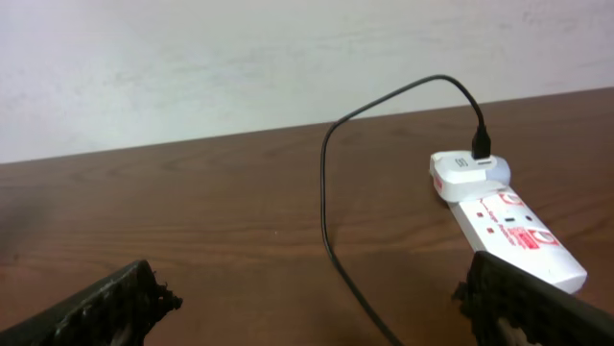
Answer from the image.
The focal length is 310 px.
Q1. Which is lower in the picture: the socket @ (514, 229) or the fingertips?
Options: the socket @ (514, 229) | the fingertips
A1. the fingertips

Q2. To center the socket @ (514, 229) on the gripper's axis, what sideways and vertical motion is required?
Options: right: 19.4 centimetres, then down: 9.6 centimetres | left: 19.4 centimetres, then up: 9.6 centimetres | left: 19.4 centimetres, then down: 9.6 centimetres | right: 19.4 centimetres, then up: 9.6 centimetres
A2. right: 19.4 centimetres, then down: 9.6 centimetres

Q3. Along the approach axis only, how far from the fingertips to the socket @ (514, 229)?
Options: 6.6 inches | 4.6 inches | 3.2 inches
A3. 6.6 inches

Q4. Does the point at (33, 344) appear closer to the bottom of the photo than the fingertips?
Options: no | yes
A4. yes

